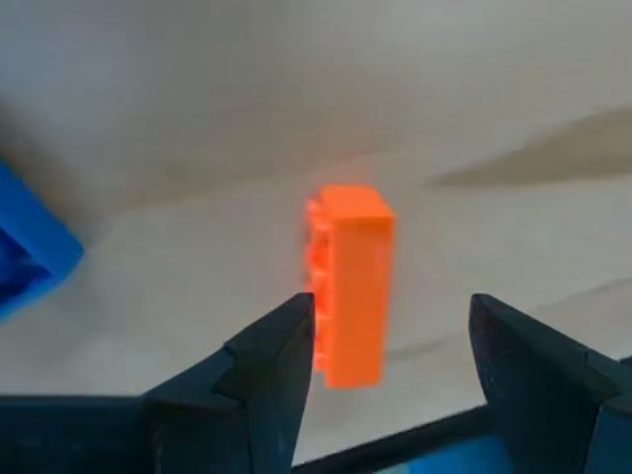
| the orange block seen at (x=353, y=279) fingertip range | 1.9 cm |
